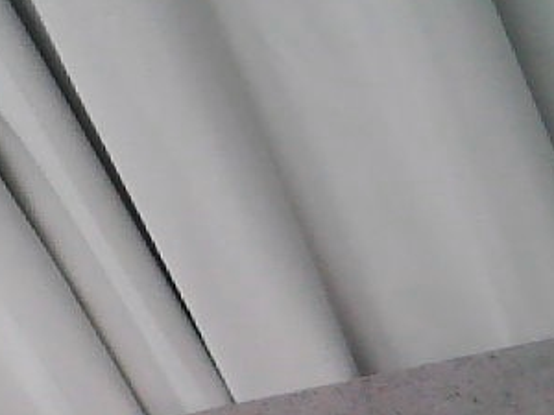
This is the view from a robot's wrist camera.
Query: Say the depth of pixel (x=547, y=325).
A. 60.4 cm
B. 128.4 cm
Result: A
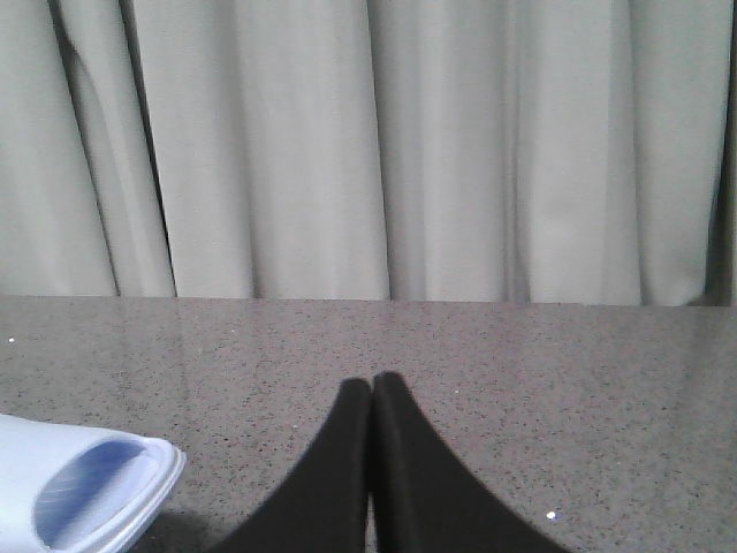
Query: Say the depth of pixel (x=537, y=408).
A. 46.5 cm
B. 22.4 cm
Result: A
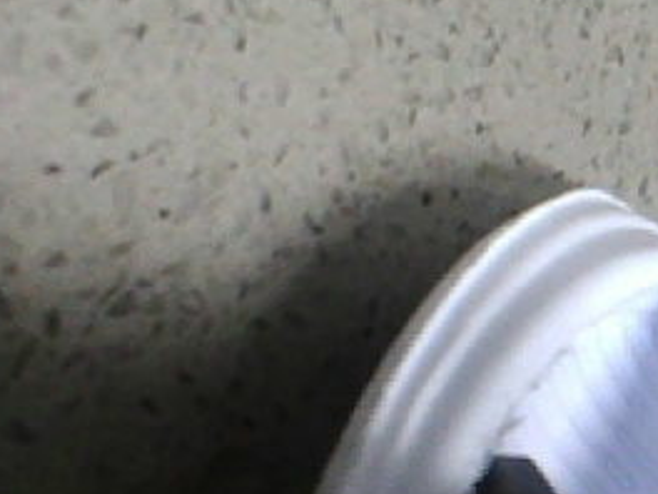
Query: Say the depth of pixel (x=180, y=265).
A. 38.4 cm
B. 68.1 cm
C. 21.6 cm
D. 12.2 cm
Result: D
